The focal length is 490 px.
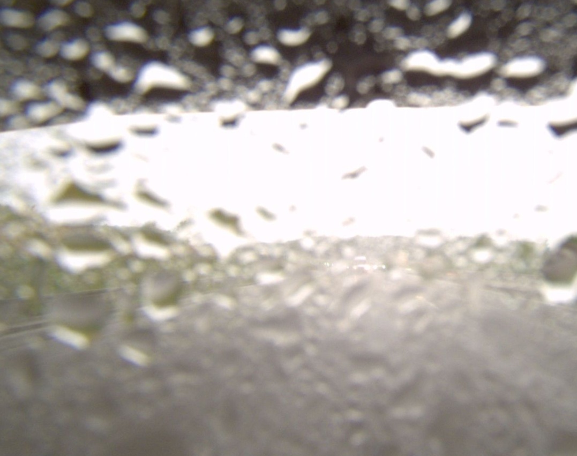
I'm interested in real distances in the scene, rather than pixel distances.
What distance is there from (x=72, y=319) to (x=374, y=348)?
39.7 ft

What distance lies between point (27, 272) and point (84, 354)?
15417 millimetres

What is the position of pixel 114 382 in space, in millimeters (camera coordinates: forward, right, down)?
(7557, -2461, 2319)

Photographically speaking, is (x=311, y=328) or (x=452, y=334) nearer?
(x=452, y=334)

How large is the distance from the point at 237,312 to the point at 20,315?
840 centimetres

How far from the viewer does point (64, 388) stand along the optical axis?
7.50 metres

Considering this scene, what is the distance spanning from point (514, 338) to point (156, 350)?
7.30 metres

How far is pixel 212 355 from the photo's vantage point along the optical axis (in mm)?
9415

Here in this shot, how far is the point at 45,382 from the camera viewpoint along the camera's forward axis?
25.8 feet

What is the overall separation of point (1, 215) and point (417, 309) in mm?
23739

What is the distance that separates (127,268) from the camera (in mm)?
33658

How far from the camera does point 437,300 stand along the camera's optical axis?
61.2 ft

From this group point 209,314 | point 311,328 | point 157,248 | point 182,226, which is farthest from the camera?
point 182,226

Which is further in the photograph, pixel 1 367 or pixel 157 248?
pixel 157 248

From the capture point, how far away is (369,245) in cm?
338

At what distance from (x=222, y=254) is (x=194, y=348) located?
49565mm

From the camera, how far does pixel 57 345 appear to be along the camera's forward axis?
464 inches

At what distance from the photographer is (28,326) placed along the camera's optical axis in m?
15.9

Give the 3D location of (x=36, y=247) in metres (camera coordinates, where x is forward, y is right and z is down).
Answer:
(26.31, -11.98, 1.08)

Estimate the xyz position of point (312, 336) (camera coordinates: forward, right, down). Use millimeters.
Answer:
(11062, 673, 2498)

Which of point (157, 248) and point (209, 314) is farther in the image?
point (157, 248)

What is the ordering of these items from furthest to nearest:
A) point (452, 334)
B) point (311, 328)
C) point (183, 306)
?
point (183, 306) → point (311, 328) → point (452, 334)

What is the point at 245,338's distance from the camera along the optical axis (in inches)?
449
